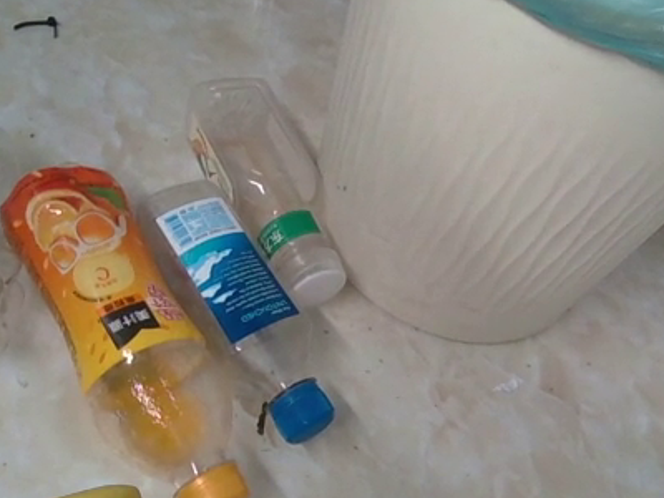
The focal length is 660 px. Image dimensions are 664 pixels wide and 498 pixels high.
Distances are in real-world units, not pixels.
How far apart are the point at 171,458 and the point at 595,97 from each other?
0.24m

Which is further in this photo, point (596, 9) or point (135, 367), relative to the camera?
point (135, 367)

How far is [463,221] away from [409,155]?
4.5 centimetres

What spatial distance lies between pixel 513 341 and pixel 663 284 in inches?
6.69

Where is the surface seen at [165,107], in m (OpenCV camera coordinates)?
(-0.122, -0.105, 0.505)

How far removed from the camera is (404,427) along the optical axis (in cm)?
38.8

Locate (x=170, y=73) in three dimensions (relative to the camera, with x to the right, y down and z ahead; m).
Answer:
(-0.124, -0.136, 0.529)

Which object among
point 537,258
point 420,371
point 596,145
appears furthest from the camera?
point 420,371

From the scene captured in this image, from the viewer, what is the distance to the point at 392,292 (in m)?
0.42

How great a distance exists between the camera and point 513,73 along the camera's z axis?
0.27 meters

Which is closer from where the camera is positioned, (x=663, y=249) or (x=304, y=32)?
(x=663, y=249)

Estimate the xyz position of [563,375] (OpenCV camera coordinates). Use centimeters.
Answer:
(16.2, 8.9, 43.8)

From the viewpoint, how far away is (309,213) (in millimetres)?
413

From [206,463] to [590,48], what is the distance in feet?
0.82

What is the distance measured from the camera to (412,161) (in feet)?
1.10

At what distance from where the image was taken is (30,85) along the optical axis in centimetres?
48.5

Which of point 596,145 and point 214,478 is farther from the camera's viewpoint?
point 214,478

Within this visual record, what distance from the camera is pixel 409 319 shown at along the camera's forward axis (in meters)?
0.43

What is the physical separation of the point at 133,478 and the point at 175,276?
108 millimetres

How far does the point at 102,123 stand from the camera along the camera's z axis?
1.574 ft

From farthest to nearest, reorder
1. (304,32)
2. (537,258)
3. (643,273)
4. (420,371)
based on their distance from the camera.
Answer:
(304,32) → (643,273) → (420,371) → (537,258)

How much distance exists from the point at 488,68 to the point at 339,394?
0.692 ft

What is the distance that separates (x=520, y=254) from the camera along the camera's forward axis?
1.135 ft
